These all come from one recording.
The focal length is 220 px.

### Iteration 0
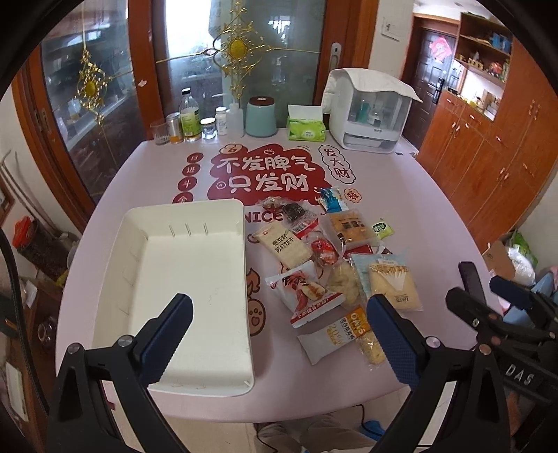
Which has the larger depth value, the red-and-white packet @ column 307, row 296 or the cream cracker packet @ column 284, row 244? It would be the cream cracker packet.
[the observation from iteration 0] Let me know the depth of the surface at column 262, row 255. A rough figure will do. Close to 41 cm.

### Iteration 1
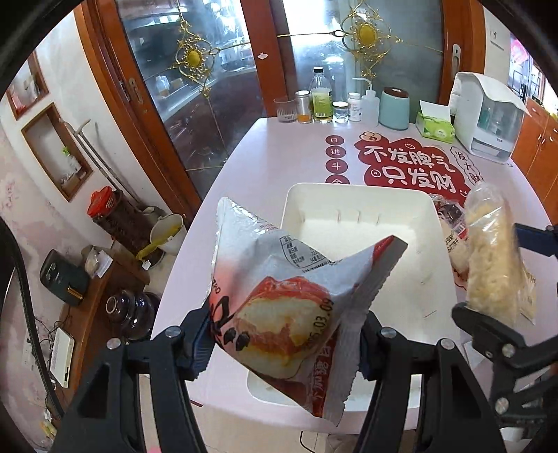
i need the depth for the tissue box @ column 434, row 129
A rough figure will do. 50 cm.
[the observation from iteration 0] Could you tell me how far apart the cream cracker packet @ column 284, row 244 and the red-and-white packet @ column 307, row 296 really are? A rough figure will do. roughly 13 cm
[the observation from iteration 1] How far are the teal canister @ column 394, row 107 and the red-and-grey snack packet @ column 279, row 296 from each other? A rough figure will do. Straight line: 73 cm.
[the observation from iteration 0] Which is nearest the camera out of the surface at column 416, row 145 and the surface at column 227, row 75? The surface at column 227, row 75 is closest.
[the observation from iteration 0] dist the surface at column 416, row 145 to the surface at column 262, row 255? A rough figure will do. The distance is about 318 cm.
